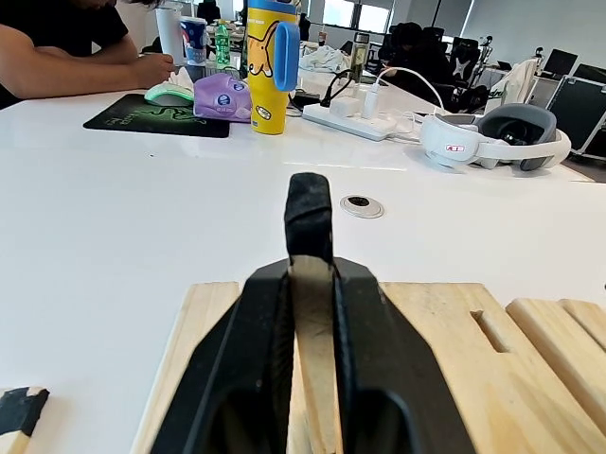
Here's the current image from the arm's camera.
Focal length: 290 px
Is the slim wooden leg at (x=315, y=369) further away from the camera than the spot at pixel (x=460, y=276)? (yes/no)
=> No.
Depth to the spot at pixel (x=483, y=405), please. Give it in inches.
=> 6.3 in.
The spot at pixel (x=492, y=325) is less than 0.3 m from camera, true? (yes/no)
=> Yes.
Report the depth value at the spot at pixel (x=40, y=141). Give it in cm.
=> 42.0 cm.
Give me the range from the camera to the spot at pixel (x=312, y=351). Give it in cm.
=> 9.0 cm.
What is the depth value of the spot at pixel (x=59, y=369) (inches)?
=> 6.7 in.
